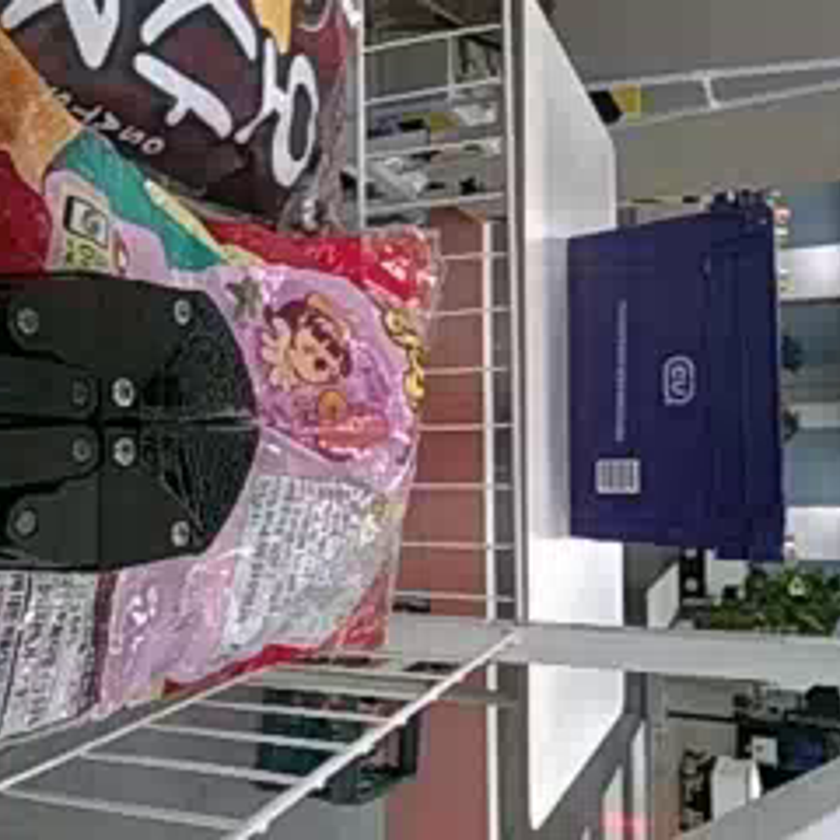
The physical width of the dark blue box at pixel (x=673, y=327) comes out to 31 centimetres.
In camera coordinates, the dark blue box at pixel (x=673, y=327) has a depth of 117 centimetres.
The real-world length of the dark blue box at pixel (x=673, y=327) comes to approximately 49 centimetres.
